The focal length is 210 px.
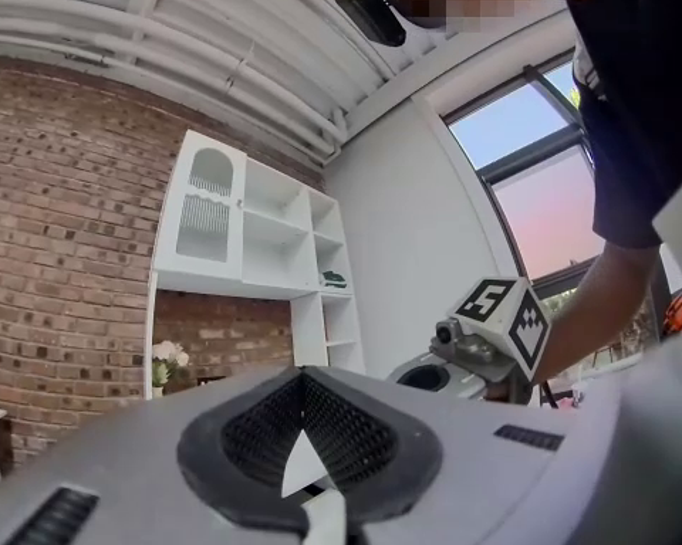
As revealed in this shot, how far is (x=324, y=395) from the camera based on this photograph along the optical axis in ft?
0.309

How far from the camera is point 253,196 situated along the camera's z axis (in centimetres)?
120.6

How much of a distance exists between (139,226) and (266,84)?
1.191m

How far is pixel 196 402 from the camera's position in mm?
66

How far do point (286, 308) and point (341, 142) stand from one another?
146.7 cm

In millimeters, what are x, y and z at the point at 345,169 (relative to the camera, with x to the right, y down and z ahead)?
(67, -960, 1888)

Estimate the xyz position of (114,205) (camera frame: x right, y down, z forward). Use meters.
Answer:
(-1.033, -0.301, 0.632)

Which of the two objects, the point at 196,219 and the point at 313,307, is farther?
the point at 313,307

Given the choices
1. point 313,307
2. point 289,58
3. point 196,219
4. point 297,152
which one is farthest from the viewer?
point 297,152

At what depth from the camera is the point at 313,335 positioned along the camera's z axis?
3.520ft

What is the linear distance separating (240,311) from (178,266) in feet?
1.735

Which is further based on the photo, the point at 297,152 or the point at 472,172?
the point at 297,152

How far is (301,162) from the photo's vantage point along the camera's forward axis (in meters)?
1.896

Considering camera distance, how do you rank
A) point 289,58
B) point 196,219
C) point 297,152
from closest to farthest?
1. point 196,219
2. point 289,58
3. point 297,152

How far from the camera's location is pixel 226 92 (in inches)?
40.22

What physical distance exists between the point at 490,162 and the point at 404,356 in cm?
157.6

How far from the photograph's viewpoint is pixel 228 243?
0.741 metres

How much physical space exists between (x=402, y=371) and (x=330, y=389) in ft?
0.554

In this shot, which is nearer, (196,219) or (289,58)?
(196,219)

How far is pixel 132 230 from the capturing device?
693 mm

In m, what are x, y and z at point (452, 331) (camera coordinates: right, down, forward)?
(0.114, 0.060, 0.212)

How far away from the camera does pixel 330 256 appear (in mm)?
1432

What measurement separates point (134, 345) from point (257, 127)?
166.4cm
